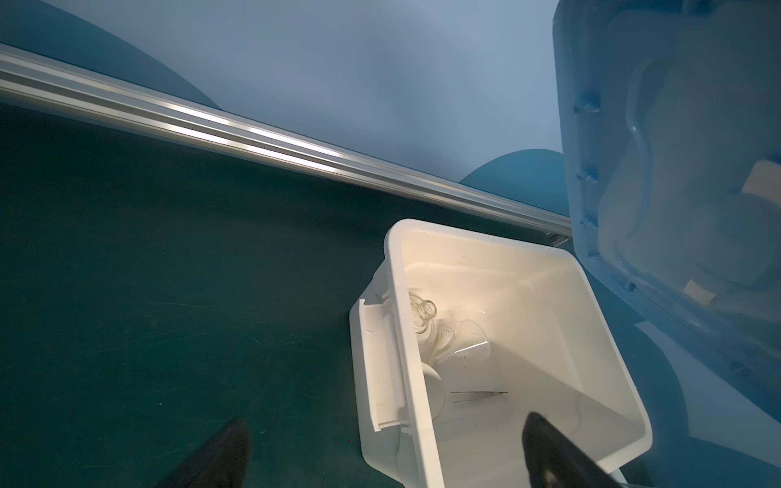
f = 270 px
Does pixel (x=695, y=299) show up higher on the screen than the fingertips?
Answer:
yes
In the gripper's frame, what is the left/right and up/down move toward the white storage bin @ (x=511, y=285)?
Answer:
0.209 m to the right; 0.149 m down
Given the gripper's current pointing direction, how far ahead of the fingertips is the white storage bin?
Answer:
0.316 m
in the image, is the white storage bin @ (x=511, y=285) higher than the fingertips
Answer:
yes
